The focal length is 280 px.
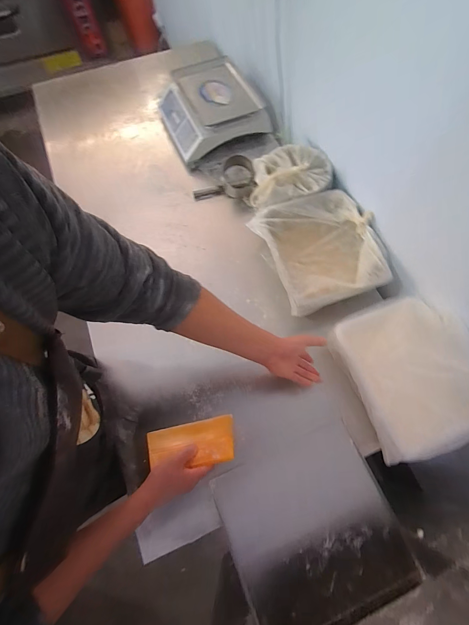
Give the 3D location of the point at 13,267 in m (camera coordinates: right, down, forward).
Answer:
(-0.167, -0.033, 0.227)

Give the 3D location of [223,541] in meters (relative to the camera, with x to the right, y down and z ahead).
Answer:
(-0.043, 0.998, 1.176)

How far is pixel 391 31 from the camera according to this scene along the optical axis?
3.098 feet

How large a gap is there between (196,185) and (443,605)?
1153 mm

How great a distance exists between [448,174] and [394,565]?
1.47 meters

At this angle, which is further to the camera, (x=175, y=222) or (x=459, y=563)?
(x=175, y=222)

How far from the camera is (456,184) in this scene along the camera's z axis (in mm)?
1266

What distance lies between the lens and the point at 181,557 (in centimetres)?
121.8

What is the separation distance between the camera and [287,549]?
0.78m

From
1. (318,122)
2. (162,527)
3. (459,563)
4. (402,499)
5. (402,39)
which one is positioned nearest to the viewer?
(459,563)

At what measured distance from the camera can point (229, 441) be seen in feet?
1.97

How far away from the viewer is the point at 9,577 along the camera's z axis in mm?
234

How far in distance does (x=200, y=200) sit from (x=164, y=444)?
0.78m

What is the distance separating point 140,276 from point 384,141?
1.39m

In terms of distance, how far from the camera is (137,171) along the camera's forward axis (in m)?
1.09

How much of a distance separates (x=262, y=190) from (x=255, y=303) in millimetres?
332

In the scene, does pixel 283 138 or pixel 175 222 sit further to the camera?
pixel 283 138

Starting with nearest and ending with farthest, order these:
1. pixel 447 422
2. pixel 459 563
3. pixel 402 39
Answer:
pixel 459 563, pixel 447 422, pixel 402 39

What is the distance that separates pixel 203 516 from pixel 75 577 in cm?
29.9

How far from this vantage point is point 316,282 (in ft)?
2.43

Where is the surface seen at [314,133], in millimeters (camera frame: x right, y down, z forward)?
(368, -805, 1333)

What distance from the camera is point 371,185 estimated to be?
144.6 centimetres

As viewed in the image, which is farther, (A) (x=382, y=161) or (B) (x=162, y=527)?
(A) (x=382, y=161)
